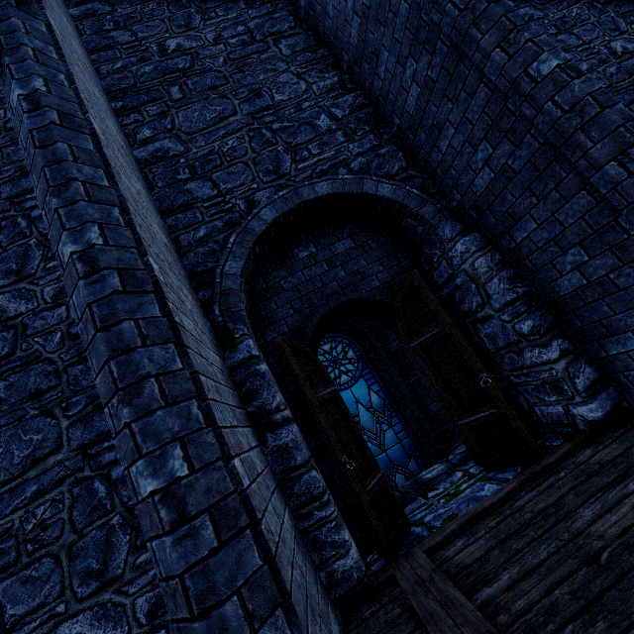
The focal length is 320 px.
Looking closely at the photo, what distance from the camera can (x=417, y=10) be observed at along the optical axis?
354 centimetres

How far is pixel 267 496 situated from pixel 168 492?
89cm

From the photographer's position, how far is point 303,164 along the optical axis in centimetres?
456

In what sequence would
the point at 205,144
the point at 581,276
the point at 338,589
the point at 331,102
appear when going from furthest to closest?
the point at 331,102 > the point at 205,144 > the point at 581,276 > the point at 338,589

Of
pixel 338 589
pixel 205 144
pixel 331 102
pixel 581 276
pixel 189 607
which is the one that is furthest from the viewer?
pixel 331 102

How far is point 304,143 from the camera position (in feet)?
15.4

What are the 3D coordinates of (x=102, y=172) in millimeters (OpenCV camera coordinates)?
(-1590, -1068, 2350)

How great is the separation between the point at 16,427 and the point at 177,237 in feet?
8.79

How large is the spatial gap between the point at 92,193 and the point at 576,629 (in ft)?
12.7

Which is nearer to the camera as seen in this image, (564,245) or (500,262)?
(564,245)

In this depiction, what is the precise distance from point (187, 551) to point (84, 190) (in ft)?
7.49

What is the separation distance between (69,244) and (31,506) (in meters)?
2.83

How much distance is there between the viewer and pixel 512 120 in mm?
3143

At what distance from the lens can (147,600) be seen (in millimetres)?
2871

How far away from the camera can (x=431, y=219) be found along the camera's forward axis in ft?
14.0

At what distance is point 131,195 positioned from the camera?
2732 millimetres

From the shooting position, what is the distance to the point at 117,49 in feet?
17.1

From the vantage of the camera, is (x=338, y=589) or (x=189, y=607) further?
(x=338, y=589)

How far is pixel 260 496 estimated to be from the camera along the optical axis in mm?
2029

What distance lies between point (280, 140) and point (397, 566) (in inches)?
214

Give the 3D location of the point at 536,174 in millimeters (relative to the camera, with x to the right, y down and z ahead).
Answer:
(2194, -1422, 3170)

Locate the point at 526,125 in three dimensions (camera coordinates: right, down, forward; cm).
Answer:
(201, -184, 305)

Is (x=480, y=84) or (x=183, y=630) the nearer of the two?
(x=183, y=630)
